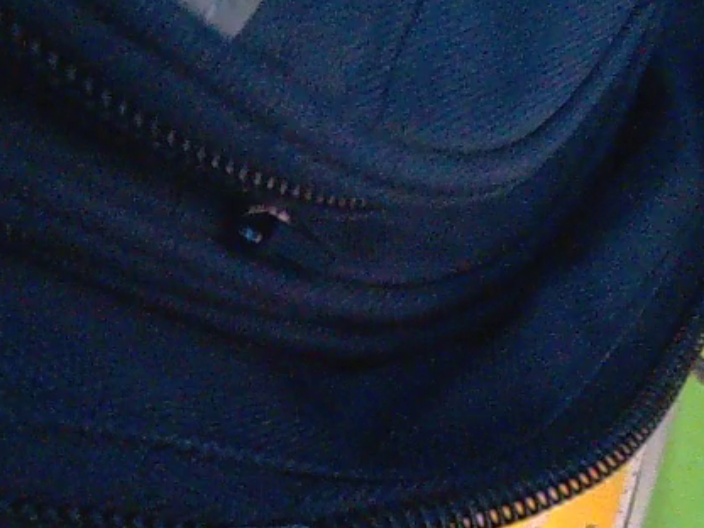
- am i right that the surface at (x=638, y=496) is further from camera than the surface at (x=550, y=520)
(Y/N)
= Y
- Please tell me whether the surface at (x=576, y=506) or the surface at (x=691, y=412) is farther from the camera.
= surface at (x=691, y=412)
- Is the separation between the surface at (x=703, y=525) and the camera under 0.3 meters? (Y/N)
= N
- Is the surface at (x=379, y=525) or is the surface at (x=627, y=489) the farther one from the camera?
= surface at (x=627, y=489)
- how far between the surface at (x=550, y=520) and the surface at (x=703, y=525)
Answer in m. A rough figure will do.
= 0.19
